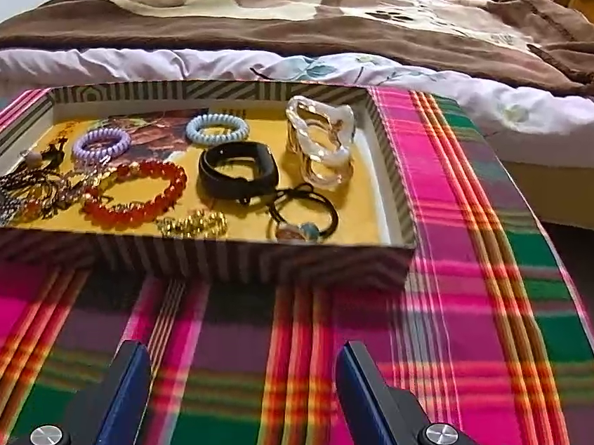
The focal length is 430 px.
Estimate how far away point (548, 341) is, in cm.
19.7
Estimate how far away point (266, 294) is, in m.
0.236
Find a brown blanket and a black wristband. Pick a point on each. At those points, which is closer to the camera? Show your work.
Brown blanket: at (525, 42), depth ≈ 100.5 cm
Black wristband: at (217, 185), depth ≈ 28.9 cm
Depths: 28.9 < 100.5
Closer: black wristband
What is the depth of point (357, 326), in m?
0.217
